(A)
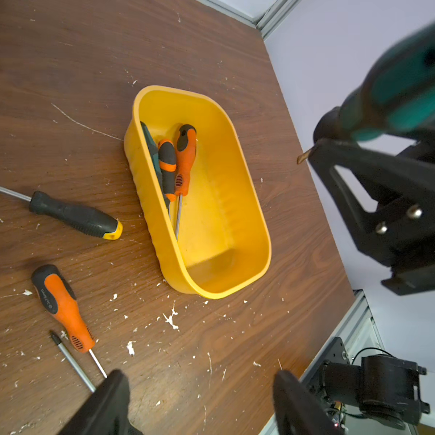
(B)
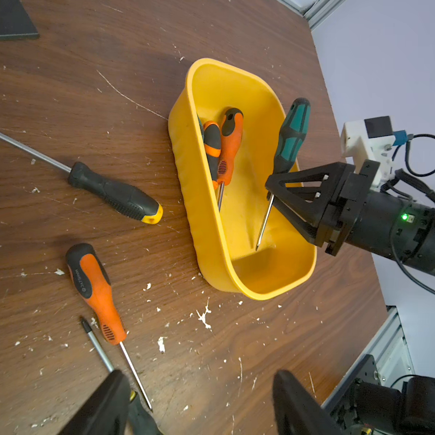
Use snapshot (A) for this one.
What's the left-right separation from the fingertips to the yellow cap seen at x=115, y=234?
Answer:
left: 3.5 inches
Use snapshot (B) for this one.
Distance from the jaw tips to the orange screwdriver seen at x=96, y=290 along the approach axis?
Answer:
3.7 inches
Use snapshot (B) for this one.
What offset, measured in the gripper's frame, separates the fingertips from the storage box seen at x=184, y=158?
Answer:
left: 0.6 inches; up: 1.5 inches; forward: 8.1 inches
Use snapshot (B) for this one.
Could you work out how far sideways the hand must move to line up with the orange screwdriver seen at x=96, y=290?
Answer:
left: 3.2 inches
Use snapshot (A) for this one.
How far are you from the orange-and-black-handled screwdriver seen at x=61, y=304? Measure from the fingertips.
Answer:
6.9 inches
